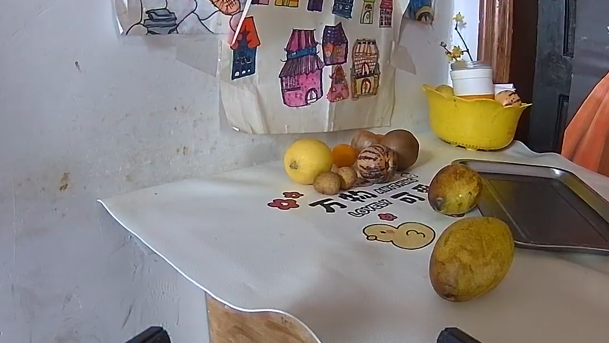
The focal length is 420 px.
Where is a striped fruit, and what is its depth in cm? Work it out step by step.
Pixel: (376, 164)
Edge pixels: (354, 164), (398, 164)
Size in pixels = 398 - 354 = 44 px
True size: about 5.6 cm
Distance = focal length * true size / size in pixels = 420 * 5.6 / 44 = 53.5 cm
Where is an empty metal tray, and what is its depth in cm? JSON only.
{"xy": [556, 207], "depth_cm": 45.9}
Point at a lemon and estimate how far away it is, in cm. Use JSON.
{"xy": [308, 161], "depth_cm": 46.7}
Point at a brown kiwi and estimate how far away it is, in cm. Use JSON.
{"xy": [400, 147], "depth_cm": 55.3}
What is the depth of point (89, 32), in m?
0.353
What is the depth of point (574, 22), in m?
0.776
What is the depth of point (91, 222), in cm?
42.5
